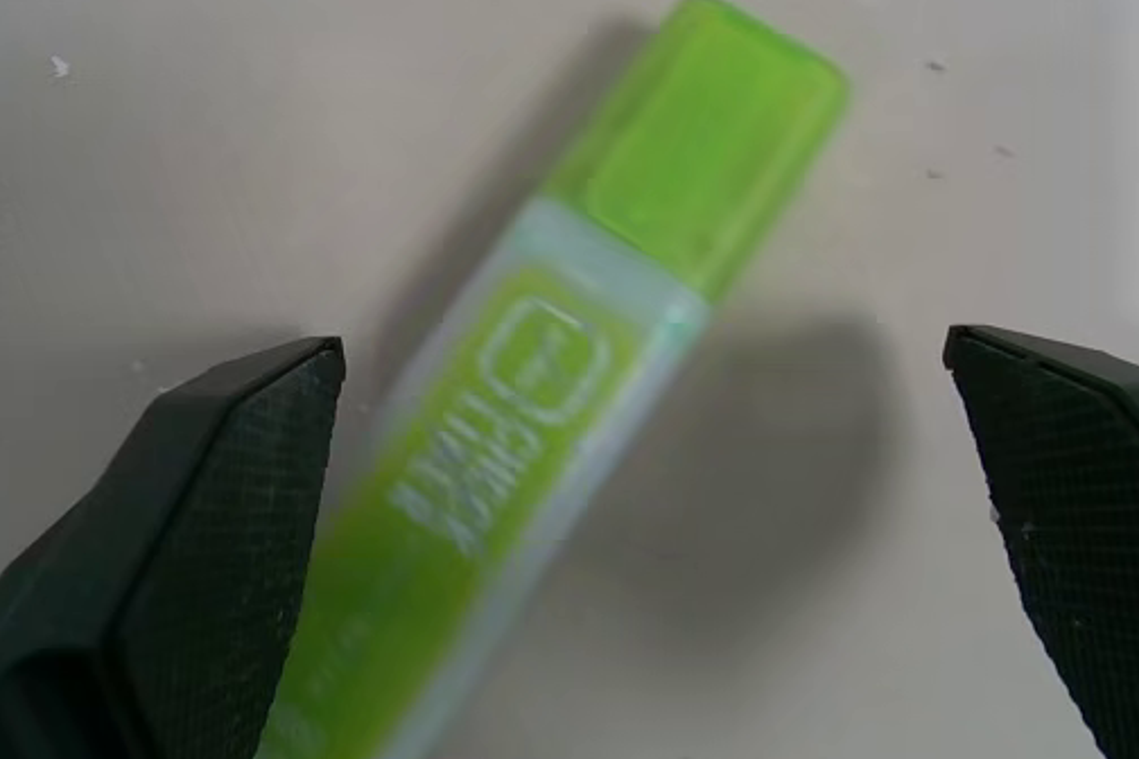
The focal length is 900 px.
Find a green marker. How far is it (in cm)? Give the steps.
Pixel: (545, 423)
Opposite edges: (409, 363), (598, 487)
Size in pixels = sqrt((598 - 409)^2 + (487 - 363)^2) = 226 px
Actual size: about 2.7 cm
Distance from the camera = focal length * actual size / size in pixels = 900 * 2.7 / 226 = 10.8 cm
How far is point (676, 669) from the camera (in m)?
0.110
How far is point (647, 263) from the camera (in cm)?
10.5
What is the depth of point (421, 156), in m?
0.132
